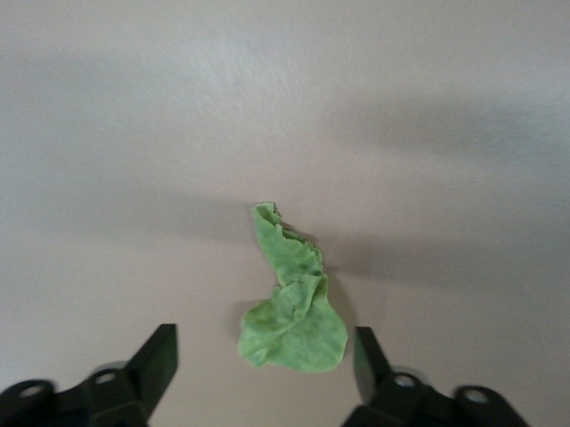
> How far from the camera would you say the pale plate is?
This photo doesn't show any pale plate.
